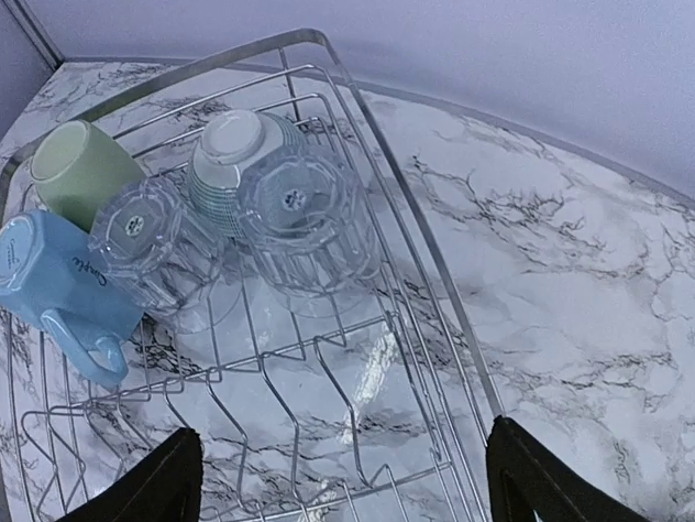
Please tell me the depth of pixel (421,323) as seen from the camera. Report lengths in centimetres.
27.8 centimetres

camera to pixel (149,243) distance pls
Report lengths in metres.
0.194 metres

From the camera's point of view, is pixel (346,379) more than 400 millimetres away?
nope

